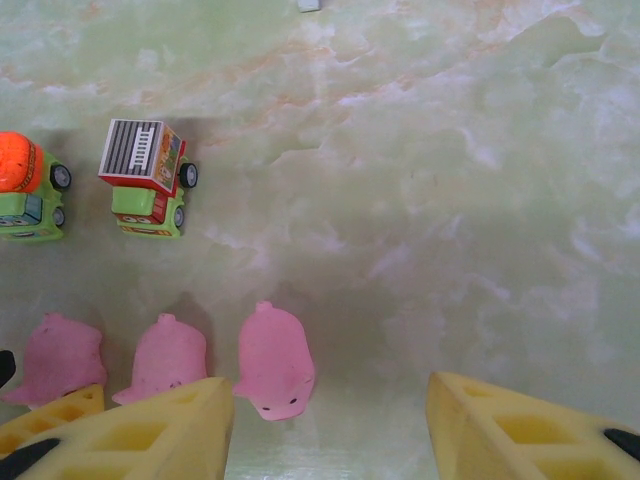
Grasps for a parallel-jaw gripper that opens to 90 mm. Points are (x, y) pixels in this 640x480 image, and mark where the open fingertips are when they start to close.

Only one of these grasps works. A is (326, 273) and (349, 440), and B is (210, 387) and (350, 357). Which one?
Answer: B

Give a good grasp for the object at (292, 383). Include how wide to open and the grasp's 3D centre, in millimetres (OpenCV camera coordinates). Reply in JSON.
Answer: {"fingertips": [[222, 356], [342, 358]], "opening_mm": 55, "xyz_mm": [-19, 53, 176]}

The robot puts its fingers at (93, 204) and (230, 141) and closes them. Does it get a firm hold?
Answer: Yes

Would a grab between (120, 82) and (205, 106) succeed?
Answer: No

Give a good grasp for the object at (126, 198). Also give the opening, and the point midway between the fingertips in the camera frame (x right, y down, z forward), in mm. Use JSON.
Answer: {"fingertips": [[142, 276], [173, 111]], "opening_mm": 89, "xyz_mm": [-84, -26, 198]}

